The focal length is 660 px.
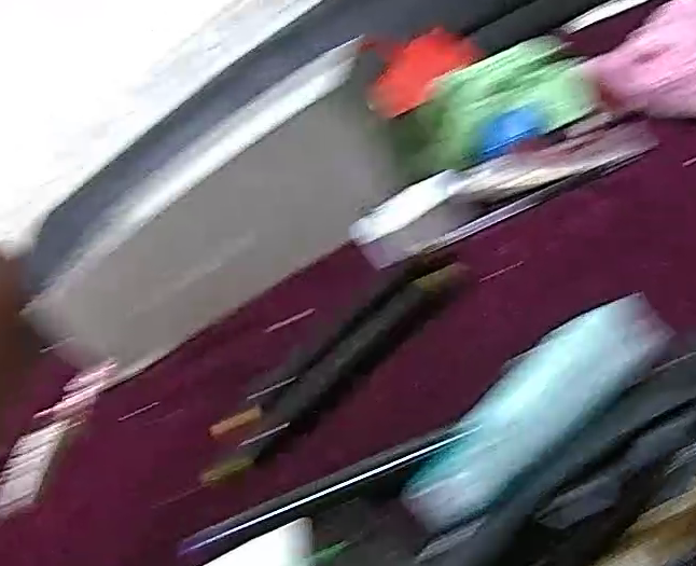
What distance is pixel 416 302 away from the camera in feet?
1.077

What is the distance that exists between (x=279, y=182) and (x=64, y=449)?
0.931 feet

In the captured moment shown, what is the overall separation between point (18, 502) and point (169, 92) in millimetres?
1404

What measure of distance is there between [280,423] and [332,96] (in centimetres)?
20.8

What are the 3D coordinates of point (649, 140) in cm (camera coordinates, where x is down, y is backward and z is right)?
(-8.6, -33.5, 16.1)

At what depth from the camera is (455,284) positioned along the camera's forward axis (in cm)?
33.1

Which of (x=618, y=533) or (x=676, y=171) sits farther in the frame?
(x=676, y=171)

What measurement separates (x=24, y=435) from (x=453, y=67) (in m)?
0.848

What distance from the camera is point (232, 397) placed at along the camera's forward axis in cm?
38.1

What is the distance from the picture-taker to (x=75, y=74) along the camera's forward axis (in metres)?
1.662

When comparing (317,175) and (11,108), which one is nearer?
(317,175)

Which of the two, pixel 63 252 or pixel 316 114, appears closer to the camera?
pixel 316 114

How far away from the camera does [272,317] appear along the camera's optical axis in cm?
43.3

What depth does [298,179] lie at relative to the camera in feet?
1.419

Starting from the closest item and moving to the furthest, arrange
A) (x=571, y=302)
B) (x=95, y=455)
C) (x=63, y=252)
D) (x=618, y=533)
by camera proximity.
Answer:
(x=618, y=533)
(x=571, y=302)
(x=95, y=455)
(x=63, y=252)

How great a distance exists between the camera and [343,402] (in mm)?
307

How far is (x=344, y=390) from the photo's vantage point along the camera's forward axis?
315mm

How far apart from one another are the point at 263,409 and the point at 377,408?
0.076 metres

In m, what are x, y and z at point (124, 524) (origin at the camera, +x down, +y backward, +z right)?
(0.132, -0.349, -0.131)

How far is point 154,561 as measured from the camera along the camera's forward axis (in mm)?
301

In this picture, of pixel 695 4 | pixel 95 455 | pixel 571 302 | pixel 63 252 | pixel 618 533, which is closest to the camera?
pixel 618 533

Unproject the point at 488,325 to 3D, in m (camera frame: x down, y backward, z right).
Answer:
(0.018, -0.289, 0.062)

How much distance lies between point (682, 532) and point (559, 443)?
0.134ft
